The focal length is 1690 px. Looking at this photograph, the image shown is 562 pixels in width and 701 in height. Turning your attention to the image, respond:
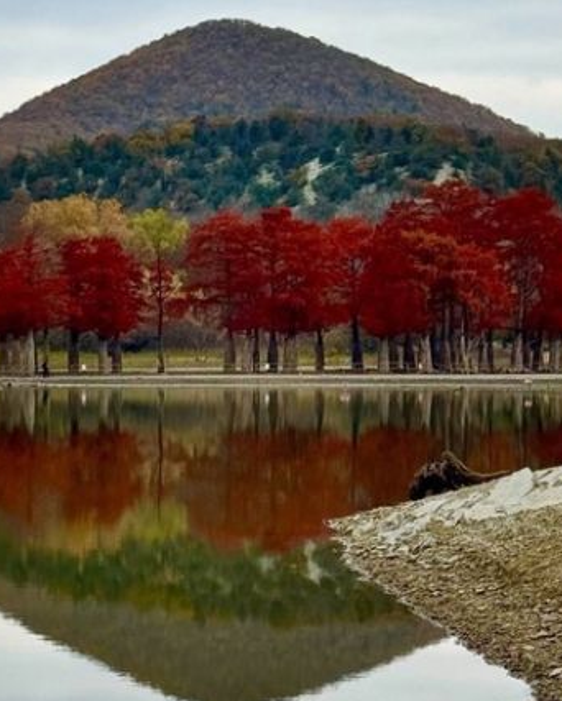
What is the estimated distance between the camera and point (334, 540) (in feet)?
89.8

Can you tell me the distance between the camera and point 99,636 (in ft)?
62.6

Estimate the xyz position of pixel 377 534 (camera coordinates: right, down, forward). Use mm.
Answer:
(1540, 2949, 27085)

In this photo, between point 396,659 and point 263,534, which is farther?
point 263,534

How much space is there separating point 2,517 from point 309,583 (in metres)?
9.57

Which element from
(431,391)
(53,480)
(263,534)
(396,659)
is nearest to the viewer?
(396,659)

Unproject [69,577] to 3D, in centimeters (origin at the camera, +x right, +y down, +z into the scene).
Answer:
(-297, 319, 2370)

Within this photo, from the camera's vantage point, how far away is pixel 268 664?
57.5 ft

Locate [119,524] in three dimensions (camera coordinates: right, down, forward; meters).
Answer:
(-2.89, 3.11, 30.08)

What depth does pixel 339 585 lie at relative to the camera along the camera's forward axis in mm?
22422

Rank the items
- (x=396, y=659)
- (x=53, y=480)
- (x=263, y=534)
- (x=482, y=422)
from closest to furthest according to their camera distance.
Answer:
(x=396, y=659), (x=263, y=534), (x=53, y=480), (x=482, y=422)

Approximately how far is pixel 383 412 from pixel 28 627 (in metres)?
42.0

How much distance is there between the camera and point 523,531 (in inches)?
931

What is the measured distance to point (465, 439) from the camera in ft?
152

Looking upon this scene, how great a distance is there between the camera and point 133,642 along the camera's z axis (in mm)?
18747

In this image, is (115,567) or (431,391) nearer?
(115,567)

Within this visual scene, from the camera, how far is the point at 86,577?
23793 mm

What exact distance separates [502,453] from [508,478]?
12.6 m

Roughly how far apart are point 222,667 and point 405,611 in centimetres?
368

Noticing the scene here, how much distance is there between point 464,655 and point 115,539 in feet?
37.6

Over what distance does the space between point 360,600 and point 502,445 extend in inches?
894

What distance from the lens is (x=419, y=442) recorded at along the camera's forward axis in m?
45.8
